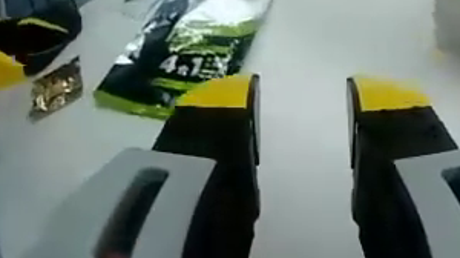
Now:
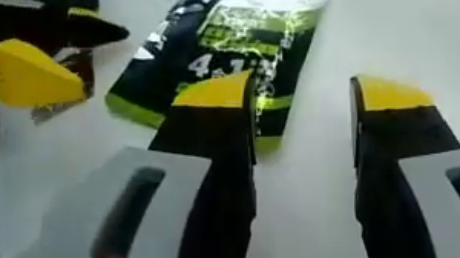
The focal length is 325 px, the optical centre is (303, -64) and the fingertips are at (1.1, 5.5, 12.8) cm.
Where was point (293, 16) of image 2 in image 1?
[239, 24]
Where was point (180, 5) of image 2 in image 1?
[151, 22]
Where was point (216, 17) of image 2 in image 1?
[180, 29]
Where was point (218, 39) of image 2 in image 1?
[182, 44]
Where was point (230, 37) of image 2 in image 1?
[191, 42]
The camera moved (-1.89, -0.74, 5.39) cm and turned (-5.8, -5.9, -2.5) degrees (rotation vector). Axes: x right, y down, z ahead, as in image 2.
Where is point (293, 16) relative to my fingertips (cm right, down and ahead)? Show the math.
Same point in image 1: (239, 24)
Lens distortion: too large to triangulate
Depth ≈ 19.4 cm
Right of the camera = (x − centre x) × depth ÷ focal length = (293 − 303) × 19.4 ÷ 325 = -0.6 cm
Down from the camera = (y − centre y) × depth ÷ focal length = (16 − (-64)) × 19.4 ÷ 325 = 4.8 cm
From the fingertips = (right, down, depth) − fingertips = (-0.6, 4.8, 19.4) − (1.1, 5.5, 12.8) = (-1.7, -0.7, 6.6) cm
Would the fingertips close on that exact spot? no
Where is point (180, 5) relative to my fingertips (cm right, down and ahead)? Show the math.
Same point in image 1: (151, 22)
Lens distortion: too large to triangulate
Depth ≈ 22.7 cm
Right of the camera ≈ -9.3 cm
Down from the camera ≈ 5.2 cm
From the fingertips = (right, down, depth) − fingertips = (-9.3, 5.2, 22.7) − (1.1, 5.5, 12.8) = (-10.4, -0.3, 9.9) cm
Would the fingertips close on that exact spot? no
